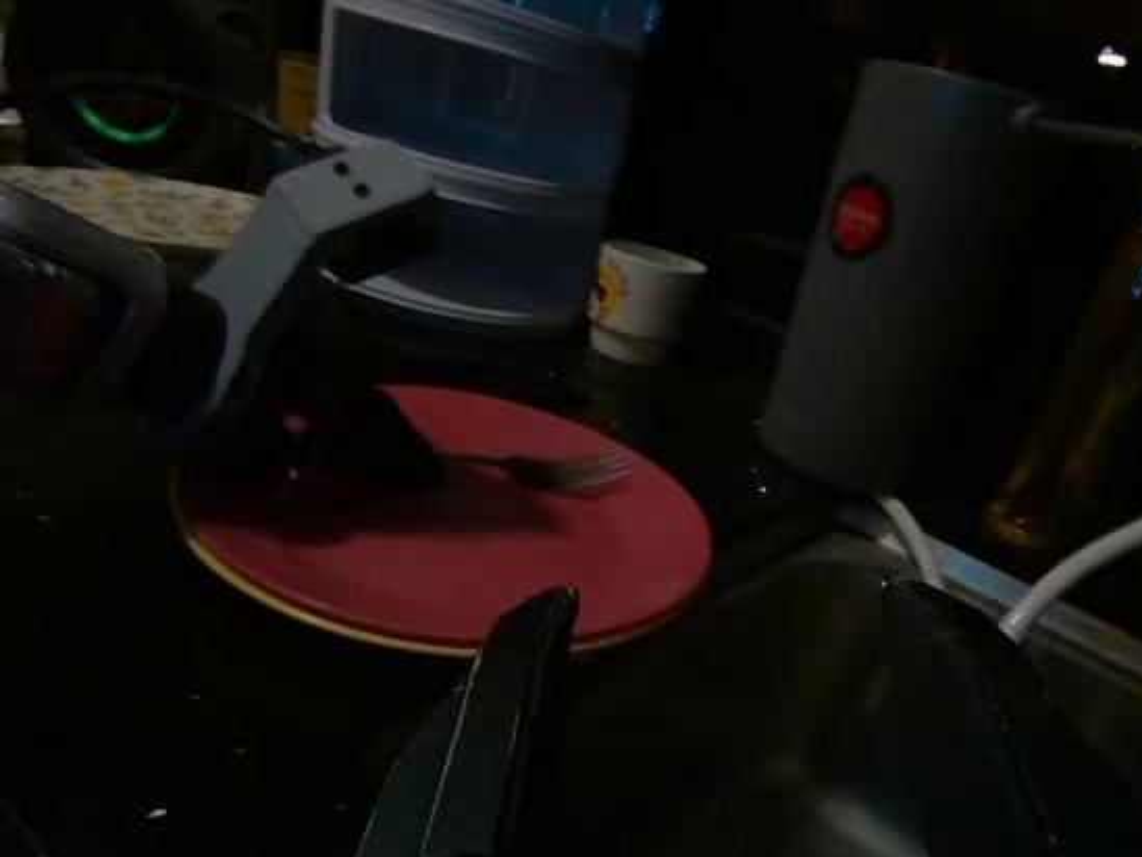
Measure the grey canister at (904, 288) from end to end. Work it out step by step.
True size ≈ 24.3 cm
Edges: (848, 487), (965, 77)
Size in pixels = √((965 − 848)² + (487 − 77)²) = 426 px
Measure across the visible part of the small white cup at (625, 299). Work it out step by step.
True size ≈ 7.6 cm
Edges: (593, 289), (685, 320)
Size in pixels = √((685 − 593)² + (320 − 289)²) = 97 px
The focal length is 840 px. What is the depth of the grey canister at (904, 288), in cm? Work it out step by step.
Depth = focal length × true size ÷ size in pixels = 840 × 24.3 ÷ 426 = 47.9 cm
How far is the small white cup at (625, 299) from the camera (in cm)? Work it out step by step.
Depth = focal length × true size ÷ size in pixels = 840 × 7.6 ÷ 97 = 65.8 cm
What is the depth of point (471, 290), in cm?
63.1
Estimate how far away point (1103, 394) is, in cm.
49.4
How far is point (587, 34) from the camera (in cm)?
57.6
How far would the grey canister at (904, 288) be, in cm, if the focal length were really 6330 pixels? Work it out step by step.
Depth = focal length × true size ÷ size in pixels = 6330 × 24.3 ÷ 426 = 361.1 cm
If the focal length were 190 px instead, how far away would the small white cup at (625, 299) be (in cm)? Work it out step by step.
Depth = focal length × true size ÷ size in pixels = 190 × 7.6 ÷ 97 = 14.9 cm
